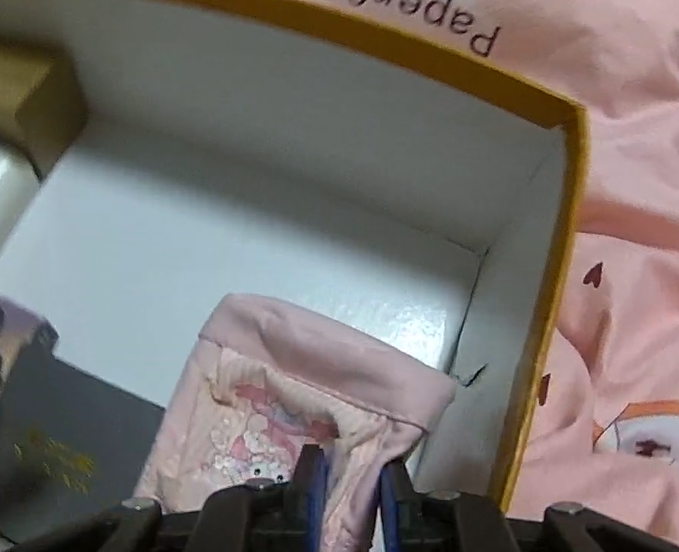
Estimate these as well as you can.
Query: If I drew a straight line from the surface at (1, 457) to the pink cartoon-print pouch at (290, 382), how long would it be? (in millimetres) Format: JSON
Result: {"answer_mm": 129}
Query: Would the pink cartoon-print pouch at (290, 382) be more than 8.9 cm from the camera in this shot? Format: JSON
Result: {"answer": true}
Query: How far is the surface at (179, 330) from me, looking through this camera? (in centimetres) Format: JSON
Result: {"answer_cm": 24.9}
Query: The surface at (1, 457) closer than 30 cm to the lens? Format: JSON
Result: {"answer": true}
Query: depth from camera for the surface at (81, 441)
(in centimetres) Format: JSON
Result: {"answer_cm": 19.2}
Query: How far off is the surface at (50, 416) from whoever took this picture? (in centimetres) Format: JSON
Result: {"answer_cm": 19.5}
